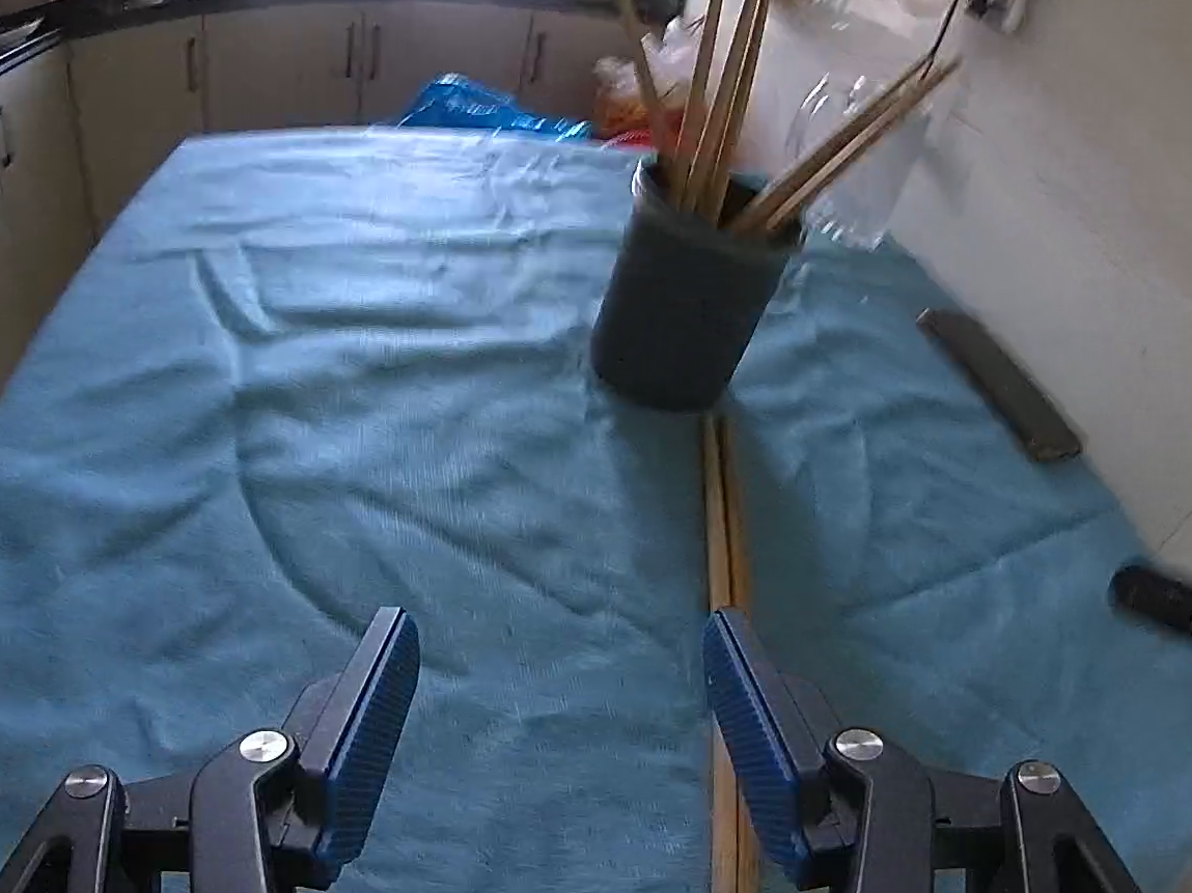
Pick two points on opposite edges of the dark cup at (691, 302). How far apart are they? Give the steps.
Physical span ≈ 7.0 cm
Opposite edges: (614, 265), (752, 331)
Apparent span = √((752 - 614)² + (331 - 265)²) = 153 px
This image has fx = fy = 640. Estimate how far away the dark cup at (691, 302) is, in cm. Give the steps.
Distance from the camera = focal length · physical span / apparent span = 640 · 7.0 / 153 = 29.3 cm
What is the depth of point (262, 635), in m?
0.192
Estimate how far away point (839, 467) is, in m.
0.308
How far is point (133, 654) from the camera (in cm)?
17.2
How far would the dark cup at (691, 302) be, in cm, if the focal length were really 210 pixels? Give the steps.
Distance from the camera = focal length · physical span / apparent span = 210 · 7.0 / 153 = 9.6 cm
